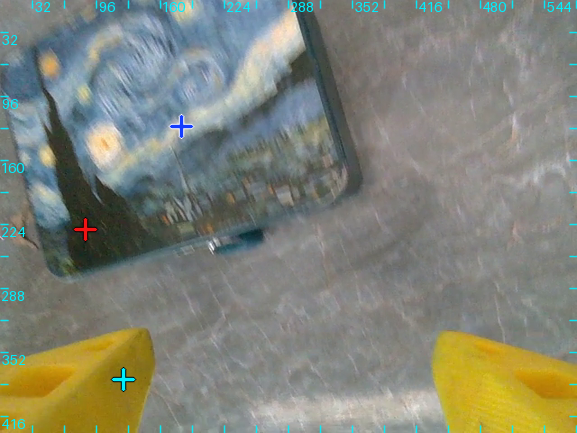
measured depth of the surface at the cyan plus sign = 78 millimeters
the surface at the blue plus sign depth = 162 millimeters
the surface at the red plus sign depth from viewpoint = 183 millimeters
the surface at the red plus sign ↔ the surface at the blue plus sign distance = 78 millimeters
